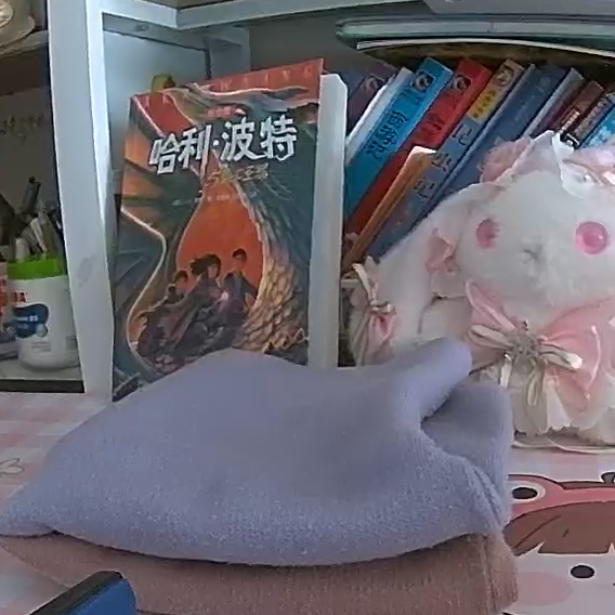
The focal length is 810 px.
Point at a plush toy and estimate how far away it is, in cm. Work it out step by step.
Position in the image: (594, 303)
Endpoints: (545, 432), (598, 149)
Apparent span = √((598 - 545)² + (432 - 149)²) = 288 px
Physical span ≈ 15.9 cm
Depth = focal length · physical span / apparent span = 810 · 15.9 / 288 = 44.7 cm
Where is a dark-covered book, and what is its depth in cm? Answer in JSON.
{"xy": [233, 166], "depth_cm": 51.1}
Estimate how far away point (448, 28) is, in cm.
51.6
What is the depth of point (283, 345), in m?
0.50
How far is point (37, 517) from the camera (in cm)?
28.0
